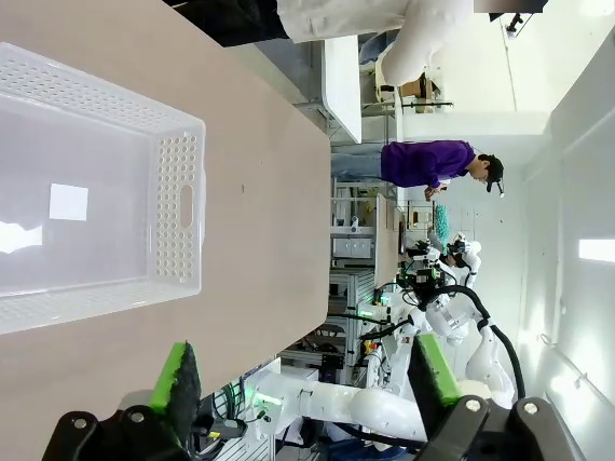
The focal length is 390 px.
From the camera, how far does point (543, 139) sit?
3.73 m

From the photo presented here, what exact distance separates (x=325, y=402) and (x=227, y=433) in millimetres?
295

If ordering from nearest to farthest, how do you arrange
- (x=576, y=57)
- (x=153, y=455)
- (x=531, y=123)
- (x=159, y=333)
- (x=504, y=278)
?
(x=153, y=455) → (x=159, y=333) → (x=576, y=57) → (x=531, y=123) → (x=504, y=278)

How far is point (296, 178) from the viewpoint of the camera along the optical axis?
0.93m

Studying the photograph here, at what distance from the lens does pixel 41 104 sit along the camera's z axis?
30.5cm

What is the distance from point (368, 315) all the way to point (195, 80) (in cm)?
208.0

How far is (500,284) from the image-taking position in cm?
431.5

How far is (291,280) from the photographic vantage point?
3.016ft

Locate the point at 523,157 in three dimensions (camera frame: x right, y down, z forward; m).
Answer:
(2.632, -0.880, 4.201)

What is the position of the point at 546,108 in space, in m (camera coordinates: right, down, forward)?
(2.639, -1.326, 3.602)

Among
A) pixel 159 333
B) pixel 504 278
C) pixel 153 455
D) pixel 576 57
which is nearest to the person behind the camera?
pixel 153 455

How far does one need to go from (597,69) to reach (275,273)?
3.27 metres

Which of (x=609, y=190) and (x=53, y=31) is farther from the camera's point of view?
(x=609, y=190)

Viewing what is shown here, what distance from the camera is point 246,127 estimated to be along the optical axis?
0.70 m

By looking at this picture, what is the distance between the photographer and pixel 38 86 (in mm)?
272

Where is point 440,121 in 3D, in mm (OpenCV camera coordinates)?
(1505, -1219, 4118)

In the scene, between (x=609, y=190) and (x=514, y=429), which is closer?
(x=514, y=429)

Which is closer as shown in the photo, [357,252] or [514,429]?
[514,429]

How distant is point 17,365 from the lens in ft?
0.92

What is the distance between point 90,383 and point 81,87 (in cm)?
31.1

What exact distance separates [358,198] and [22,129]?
363.7 cm

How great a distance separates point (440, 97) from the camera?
402.7 cm

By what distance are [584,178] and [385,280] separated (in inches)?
80.51
